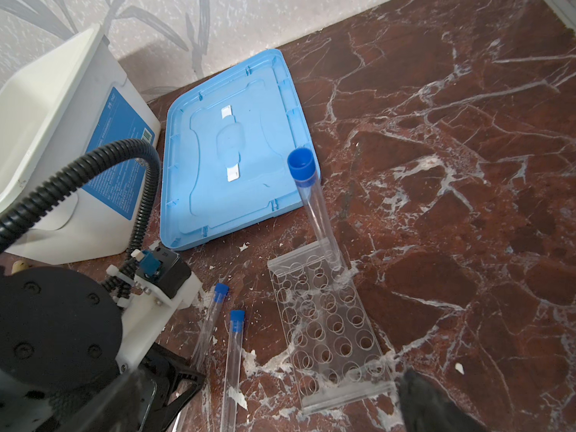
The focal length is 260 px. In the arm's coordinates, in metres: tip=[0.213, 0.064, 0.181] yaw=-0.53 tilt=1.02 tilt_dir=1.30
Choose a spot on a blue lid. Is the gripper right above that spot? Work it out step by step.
Blue lid: pixel (303, 164)
Where the gripper would land: (337, 382)
Error right in the image ≈ 0.018 m (as if seen from straight overhead; perspective puts the point's pixel left of the landing spot)
Error up in the image ≈ 0.106 m
Image right, in the arm's axes = (cos(yaw), sin(yaw)) = (cos(-0.53), sin(-0.53)) = (0.863, -0.506)
Image up, in the arm's axes = (-sin(yaw), cos(yaw)) = (0.506, 0.863)
Move = error right × image right + error up × image up = 0.018 × (0.863, -0.506) + 0.106 × (0.506, 0.863) = (0.069, 0.082) m
New position = tip + move = (0.213, 0.064) + (0.069, 0.082) = (0.282, 0.146) m
Length of the move = √(0.069² + 0.082²) = 0.107 m
Lined up (within 0.02 m)? 0.107 ≥ 0.02, so no
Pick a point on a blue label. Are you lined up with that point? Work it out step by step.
Blue label: pixel (115, 186)
Where the gripper would land: (337, 382)
Error right in the image ≈ -0.294 m
Error up in the image ≈ 0.252 m
Image right, in the arm's axes = (cos(yaw), sin(yaw)) = (cos(-0.53), sin(-0.53)) = (0.863, -0.506)
Image up, in the arm's axes = (-sin(yaw), cos(yaw)) = (0.506, 0.863)
Move = error right × image right + error up × image up = -0.294 × (0.863, -0.506) + 0.252 × (0.506, 0.863) = (-0.126, 0.366) m
New position = tip + move = (0.213, 0.064) + (-0.126, 0.366) = (0.087, 0.430) m
Length of the move = √((-0.126)² + 0.366²) = 0.387 m
Lined up (within 0.02 m)? 0.387 ≥ 0.02, so no
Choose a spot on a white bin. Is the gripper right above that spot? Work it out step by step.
White bin: pixel (69, 101)
Where the gripper would land: (337, 382)
Error right in the image ≈ -0.278 m
Error up in the image ≈ 0.304 m
Image right, in the arm's axes = (cos(yaw), sin(yaw)) = (cos(-0.53), sin(-0.53)) = (0.863, -0.506)
Image up, in the arm's axes = (-sin(yaw), cos(yaw)) = (0.506, 0.863)
Move = error right × image right + error up × image up = -0.278 × (0.863, -0.506) + 0.304 × (0.506, 0.863) = (-0.086, 0.403) m
New position = tip + move = (0.213, 0.064) + (-0.086, 0.403) = (0.127, 0.467) m
Length of the move = √((-0.086)² + 0.403²) = 0.412 m
Lined up (within 0.02 m)? 0.412 ≥ 0.02, so no
